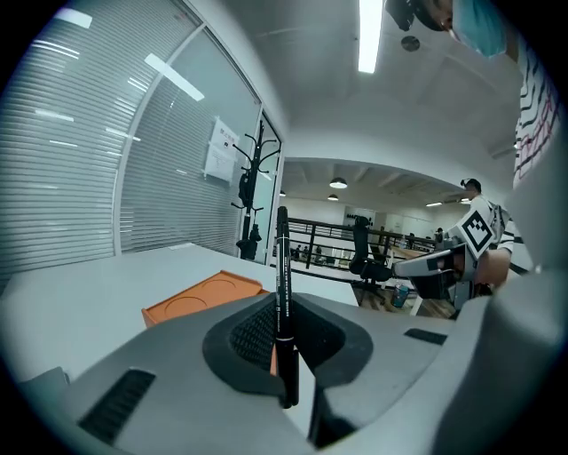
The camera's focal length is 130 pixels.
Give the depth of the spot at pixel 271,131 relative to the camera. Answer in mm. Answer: About 1832 mm
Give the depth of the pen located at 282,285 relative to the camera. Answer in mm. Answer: About 99 mm
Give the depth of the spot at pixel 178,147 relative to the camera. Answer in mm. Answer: About 627 mm
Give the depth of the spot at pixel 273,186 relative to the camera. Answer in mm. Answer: About 2271 mm
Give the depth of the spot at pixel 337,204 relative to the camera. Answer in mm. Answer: About 3928 mm
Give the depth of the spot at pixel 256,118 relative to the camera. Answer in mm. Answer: About 1298 mm
